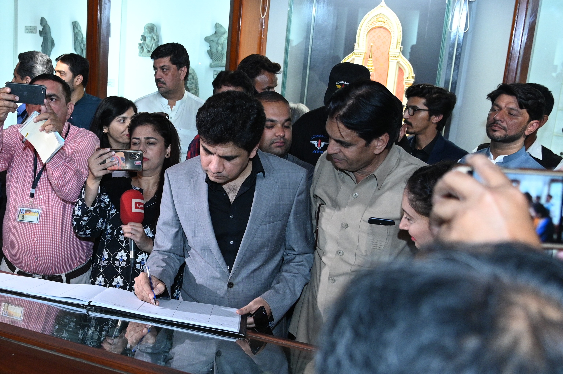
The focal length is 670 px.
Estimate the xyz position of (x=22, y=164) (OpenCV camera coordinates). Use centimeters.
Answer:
(-135, -12, 338)

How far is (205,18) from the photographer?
19.3ft

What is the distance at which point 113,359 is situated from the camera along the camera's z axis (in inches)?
63.2

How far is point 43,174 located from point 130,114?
92cm

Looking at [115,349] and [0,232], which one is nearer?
[115,349]

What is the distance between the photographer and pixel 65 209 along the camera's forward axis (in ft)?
10.9

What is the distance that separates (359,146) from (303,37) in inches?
108

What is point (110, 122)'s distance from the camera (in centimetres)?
408

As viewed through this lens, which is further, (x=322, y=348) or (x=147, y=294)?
(x=147, y=294)

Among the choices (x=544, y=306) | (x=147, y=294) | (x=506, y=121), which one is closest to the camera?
(x=544, y=306)

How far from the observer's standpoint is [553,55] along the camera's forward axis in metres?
5.07

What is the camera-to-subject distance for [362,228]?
2.87 m

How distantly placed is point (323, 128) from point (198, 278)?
1970 millimetres

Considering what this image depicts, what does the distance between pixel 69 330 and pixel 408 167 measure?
5.55 ft

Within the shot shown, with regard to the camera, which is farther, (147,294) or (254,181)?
(254,181)

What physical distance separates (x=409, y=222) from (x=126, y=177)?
153cm

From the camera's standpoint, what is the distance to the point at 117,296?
7.26 ft

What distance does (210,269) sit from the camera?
9.13 ft

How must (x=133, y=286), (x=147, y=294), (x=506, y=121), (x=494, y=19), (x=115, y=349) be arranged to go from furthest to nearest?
(x=494, y=19)
(x=506, y=121)
(x=133, y=286)
(x=147, y=294)
(x=115, y=349)

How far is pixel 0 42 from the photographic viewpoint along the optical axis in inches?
250

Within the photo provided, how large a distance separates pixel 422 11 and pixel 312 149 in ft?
4.95

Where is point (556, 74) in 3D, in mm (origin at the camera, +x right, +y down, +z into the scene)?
(1910, -781, 5105)

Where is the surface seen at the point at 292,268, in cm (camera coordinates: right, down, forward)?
(4, 35, 291)
